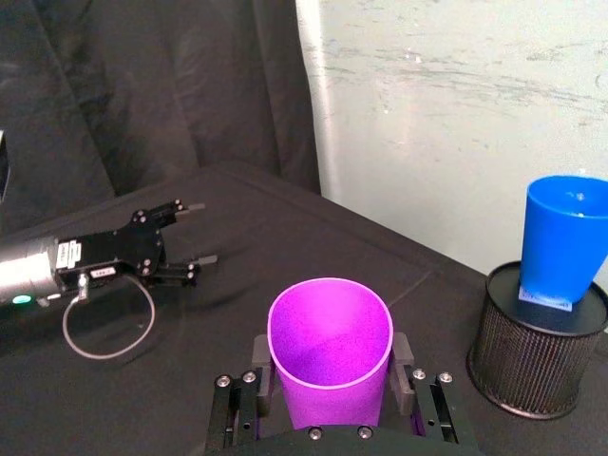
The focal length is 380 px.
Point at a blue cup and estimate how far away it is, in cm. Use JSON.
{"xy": [562, 242], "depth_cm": 24.7}
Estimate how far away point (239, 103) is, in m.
0.842
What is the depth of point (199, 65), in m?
0.776
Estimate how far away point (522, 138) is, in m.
0.610
